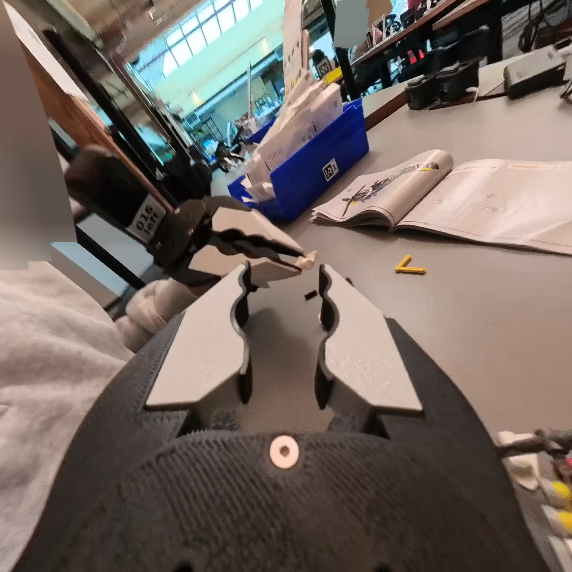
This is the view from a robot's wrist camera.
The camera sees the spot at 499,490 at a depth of 48 millimetres.
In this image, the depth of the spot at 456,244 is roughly 235 millimetres.
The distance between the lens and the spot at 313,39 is 4746 millimetres.
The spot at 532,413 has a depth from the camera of 128 millimetres.
